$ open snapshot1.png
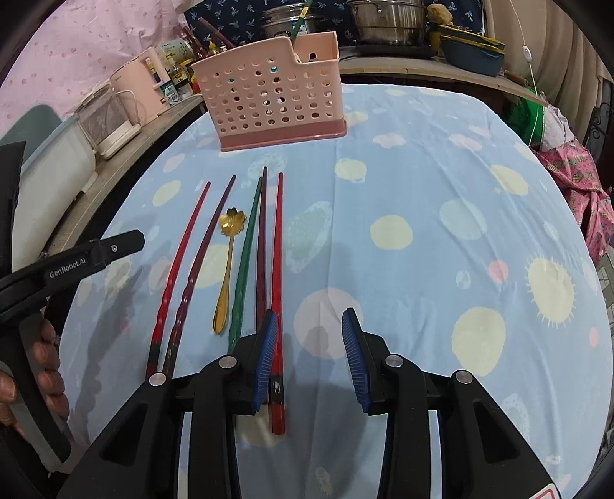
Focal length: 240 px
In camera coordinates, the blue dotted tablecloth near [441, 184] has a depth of 20 cm.
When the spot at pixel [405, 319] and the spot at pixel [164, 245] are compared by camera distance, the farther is the spot at pixel [164, 245].
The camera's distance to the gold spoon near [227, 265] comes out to 19 cm.
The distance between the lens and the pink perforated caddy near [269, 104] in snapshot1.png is 25 cm.
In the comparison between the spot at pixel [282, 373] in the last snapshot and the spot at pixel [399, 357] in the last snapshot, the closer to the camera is the spot at pixel [399, 357] in the last snapshot.
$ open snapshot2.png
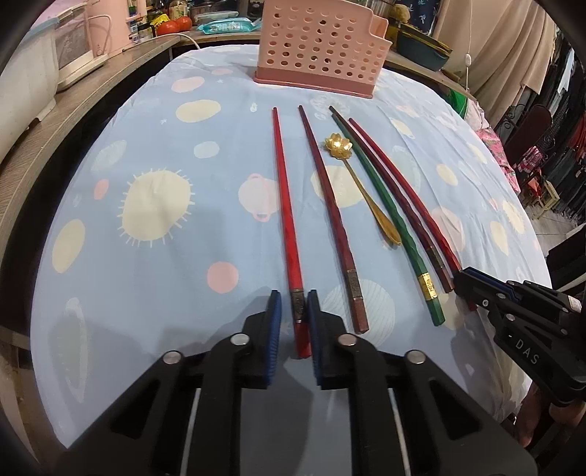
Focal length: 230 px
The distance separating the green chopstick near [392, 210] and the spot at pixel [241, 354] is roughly 15 cm.
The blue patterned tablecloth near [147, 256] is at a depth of 12 cm.
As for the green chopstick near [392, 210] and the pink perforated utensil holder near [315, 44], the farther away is the pink perforated utensil holder.
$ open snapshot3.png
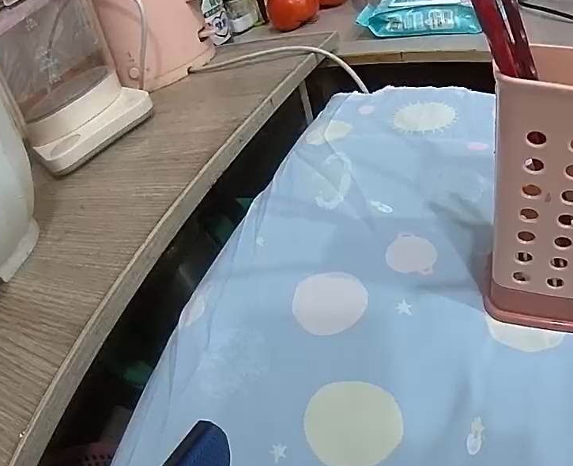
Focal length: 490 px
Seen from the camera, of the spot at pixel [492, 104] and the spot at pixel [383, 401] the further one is the spot at pixel [492, 104].
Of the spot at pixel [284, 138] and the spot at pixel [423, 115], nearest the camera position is the spot at pixel [423, 115].
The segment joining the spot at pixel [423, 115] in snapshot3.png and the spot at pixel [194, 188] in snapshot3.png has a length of 23 cm.
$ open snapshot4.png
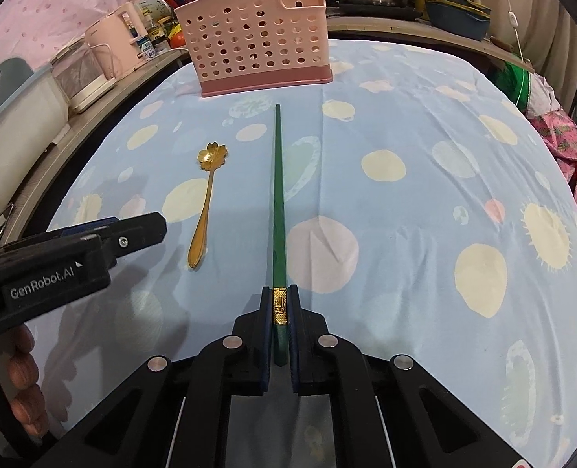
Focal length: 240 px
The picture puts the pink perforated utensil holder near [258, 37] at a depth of 22 cm.
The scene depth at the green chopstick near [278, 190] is 16 cm.
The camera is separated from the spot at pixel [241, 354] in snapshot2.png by 7 cm.
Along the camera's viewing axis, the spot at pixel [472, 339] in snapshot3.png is 25 cm out.
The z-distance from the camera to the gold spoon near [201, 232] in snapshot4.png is 16 cm.
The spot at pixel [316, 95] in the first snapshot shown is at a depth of 24 cm.
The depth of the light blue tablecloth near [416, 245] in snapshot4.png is 13 cm.
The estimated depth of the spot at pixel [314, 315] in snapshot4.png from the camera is 10 cm.
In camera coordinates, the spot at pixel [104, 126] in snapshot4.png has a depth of 34 cm.
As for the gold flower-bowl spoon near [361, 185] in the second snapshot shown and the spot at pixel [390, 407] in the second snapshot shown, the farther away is the gold flower-bowl spoon near [361, 185] in the second snapshot shown.
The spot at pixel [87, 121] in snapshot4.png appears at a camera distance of 30 cm.
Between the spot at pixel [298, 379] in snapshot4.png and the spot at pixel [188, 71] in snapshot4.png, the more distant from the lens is the spot at pixel [188, 71] in snapshot4.png.
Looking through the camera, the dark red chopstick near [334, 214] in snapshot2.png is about 16 cm away.
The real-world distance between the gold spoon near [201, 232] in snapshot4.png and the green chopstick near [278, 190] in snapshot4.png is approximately 6 cm.
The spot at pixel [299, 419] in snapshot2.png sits 9 cm from the camera.
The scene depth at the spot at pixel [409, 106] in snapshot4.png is 21 cm.
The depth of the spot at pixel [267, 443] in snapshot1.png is 11 cm.
